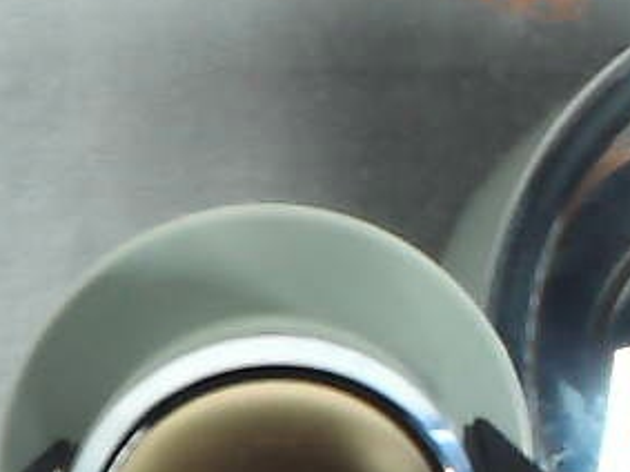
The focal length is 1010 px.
Give the depth of the spot at pixel (239, 181) relative to the camera.
About 44.5 centimetres
What is the distance between the camera and the spot at pixel (375, 243)?
About 11.8 centimetres
depth check: the spot at pixel (132, 459) beyond the spot at pixel (410, 297)?
Nope
What depth does the camera see the spot at pixel (41, 119) at?
About 45.4 centimetres
